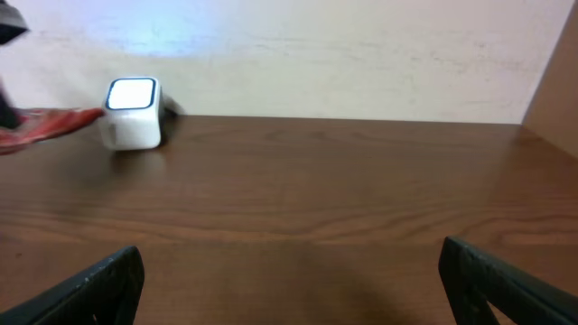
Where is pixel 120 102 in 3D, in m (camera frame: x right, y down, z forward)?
(-0.268, -0.095, 0.471)

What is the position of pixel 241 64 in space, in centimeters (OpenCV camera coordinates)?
(-8.6, -18.5, 56.1)

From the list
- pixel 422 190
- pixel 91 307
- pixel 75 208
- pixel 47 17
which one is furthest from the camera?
pixel 47 17

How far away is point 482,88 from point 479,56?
0.227 ft

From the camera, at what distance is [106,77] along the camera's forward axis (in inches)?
22.47

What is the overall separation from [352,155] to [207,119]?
298mm

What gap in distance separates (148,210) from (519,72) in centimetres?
70.4

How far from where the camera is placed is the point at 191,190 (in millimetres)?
392

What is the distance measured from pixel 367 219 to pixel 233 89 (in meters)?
0.375

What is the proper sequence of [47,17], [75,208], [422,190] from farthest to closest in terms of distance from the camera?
[47,17] → [422,190] → [75,208]

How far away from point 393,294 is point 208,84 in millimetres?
487

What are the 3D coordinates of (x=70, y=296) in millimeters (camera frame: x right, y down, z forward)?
(-48, 30, 64)

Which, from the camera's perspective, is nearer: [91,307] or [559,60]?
[91,307]

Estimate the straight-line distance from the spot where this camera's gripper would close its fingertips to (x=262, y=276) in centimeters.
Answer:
20.1

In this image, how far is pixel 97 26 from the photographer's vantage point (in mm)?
524

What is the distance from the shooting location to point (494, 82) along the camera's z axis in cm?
58.1

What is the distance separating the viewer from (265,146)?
0.501 meters

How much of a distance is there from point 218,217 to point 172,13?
15.24 inches

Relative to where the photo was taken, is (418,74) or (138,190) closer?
(138,190)

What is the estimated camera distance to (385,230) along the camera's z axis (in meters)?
0.339

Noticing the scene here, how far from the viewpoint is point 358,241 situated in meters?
0.323

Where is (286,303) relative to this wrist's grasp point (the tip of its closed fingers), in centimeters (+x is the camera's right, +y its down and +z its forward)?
(0.1, 9.1, 16.2)

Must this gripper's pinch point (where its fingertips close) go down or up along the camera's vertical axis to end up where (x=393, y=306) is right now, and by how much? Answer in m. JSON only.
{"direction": "down", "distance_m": 0.094}

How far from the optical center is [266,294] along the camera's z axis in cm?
26.4

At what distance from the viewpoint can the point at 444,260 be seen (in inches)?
3.69

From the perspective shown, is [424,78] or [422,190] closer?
[422,190]

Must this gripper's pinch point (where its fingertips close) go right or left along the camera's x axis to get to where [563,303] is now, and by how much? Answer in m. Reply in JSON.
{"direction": "right", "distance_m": 0.055}
